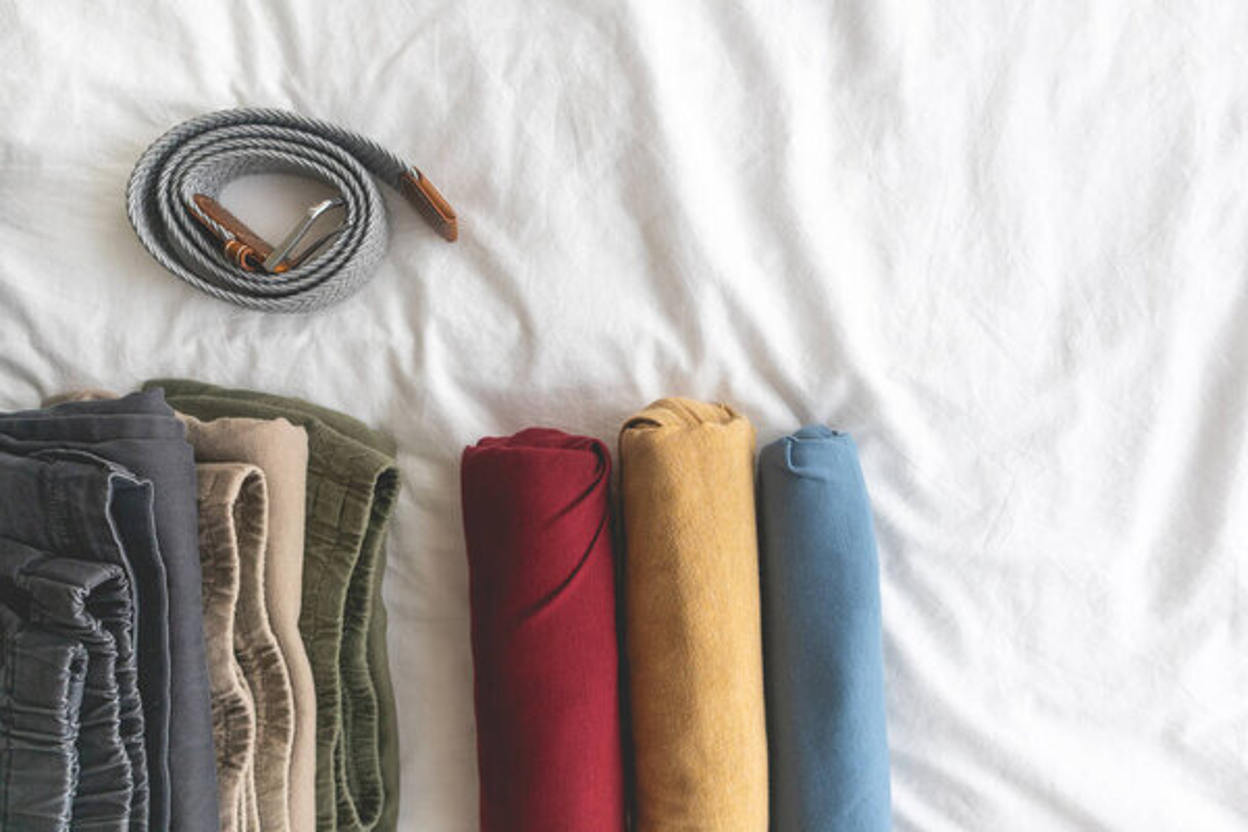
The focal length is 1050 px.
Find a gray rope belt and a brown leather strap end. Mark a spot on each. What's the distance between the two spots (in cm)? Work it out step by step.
Gray rope belt: pixel (236, 248), depth ≈ 51.3 cm
Brown leather strap end: pixel (240, 231), depth ≈ 52.1 cm
Gap in the image plane ≈ 1.0 cm
Depth gap = 52.1 - 51.3 = 0.8 cm
Total distance = sqrt(gap in the image plane^2 + depth gap^2) = sqrt(1.0^2 + 0.8^2) = 1.3 cm
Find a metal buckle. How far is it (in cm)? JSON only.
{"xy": [298, 236], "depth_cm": 51.7}
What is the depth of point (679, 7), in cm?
53.2
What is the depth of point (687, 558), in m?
0.474
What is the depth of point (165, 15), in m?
0.539
